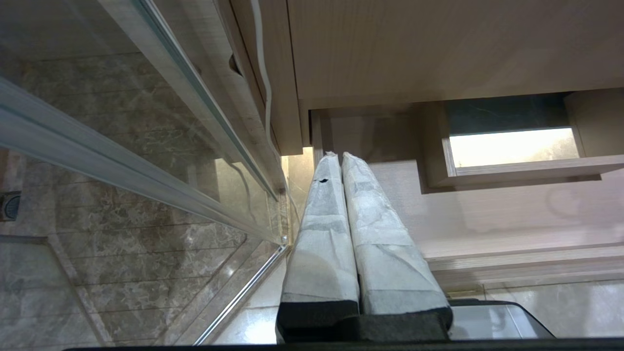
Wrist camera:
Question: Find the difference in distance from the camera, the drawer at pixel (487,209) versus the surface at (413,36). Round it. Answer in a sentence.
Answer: How much farther the drawer at pixel (487,209) is than the surface at (413,36) from the camera: 32 centimeters.

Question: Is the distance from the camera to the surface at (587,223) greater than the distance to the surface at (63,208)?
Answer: No

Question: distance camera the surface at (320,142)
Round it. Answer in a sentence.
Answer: From the lens, the surface at (320,142) is about 62 centimeters away.

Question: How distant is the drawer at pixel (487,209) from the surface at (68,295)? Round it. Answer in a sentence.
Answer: The Euclidean distance from the surface at (68,295) to the drawer at pixel (487,209) measures 105 centimeters.

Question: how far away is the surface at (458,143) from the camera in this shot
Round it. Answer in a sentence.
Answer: In camera coordinates, the surface at (458,143) has a depth of 75 centimeters.

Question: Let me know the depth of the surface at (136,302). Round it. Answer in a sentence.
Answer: The estimated depth of the surface at (136,302) from the camera is 82 centimeters.

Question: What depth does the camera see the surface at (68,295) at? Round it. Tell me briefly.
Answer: The surface at (68,295) is at a depth of 81 centimeters.

